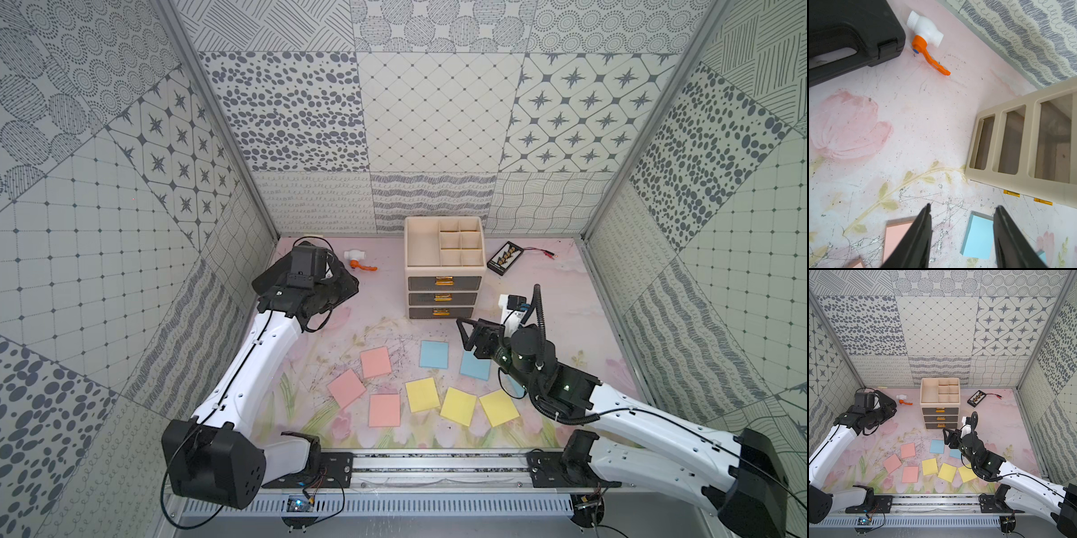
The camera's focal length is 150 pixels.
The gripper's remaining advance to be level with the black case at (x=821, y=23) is 0.167 m.
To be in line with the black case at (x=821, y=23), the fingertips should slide 0.181 m to the left.
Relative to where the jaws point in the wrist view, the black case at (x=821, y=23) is 0.116 m up.
